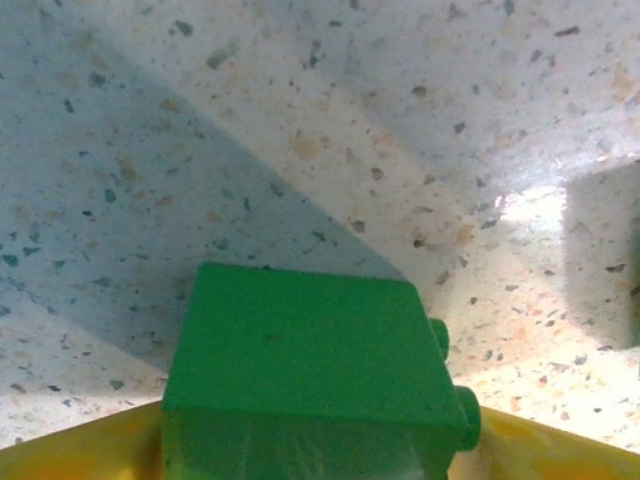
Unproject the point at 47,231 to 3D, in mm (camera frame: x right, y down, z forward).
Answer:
(-45, -1, 80)

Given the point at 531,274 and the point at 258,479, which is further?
the point at 531,274

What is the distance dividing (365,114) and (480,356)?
5.5 cm

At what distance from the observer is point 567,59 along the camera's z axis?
0.231 feet

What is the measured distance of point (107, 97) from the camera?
70 mm

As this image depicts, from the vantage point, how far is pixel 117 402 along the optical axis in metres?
0.100

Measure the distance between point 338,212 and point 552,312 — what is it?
0.153ft

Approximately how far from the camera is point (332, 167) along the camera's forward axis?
7.7 cm

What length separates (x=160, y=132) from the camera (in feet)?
0.239

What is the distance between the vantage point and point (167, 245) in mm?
82

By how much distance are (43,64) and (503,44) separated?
6.4 centimetres

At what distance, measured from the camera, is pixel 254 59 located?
0.068 m

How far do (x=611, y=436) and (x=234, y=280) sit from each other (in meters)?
0.095

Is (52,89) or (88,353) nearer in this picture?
(52,89)

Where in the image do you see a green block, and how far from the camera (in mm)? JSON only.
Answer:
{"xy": [298, 388], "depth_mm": 66}

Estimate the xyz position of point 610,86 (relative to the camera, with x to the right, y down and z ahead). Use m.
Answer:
(0.043, -0.023, 0.073)

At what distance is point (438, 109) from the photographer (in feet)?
0.240
